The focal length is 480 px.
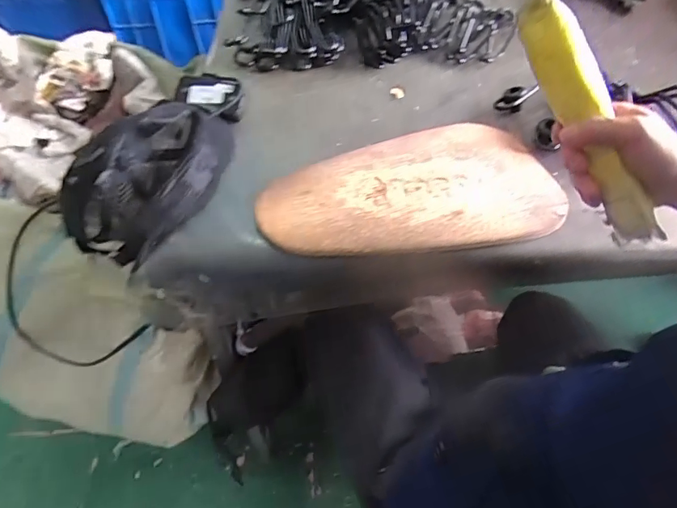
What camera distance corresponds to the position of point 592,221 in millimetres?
560

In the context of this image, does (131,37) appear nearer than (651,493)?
No

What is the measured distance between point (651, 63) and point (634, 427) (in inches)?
26.68

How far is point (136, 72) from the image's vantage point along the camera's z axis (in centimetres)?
91.7

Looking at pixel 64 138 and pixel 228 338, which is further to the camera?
pixel 64 138

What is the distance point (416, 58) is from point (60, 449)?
1.16 meters

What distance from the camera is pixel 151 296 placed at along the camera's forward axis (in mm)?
527

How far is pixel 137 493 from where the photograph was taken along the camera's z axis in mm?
1059

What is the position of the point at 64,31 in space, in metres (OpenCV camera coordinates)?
(-1.322, -1.070, 2.305)

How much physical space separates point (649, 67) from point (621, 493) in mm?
713

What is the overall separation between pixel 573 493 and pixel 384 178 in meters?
0.38

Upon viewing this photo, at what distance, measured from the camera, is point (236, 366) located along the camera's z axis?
72.6cm

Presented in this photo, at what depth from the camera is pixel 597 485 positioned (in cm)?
35.0

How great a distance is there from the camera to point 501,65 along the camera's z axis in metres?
0.79

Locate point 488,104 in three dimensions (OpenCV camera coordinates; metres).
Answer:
(0.232, -0.230, 0.736)

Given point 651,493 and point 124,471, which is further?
point 124,471

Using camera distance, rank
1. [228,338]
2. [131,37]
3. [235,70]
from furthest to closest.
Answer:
1. [131,37]
2. [235,70]
3. [228,338]

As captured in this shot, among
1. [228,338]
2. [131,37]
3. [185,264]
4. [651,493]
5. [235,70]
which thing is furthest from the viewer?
[131,37]

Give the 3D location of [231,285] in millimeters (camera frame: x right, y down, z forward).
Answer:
(-119, 36, 534)

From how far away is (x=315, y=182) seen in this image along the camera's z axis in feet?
1.91

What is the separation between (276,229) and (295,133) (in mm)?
229

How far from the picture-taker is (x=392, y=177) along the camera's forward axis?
0.59m

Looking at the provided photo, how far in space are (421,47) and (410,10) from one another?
0.227 feet
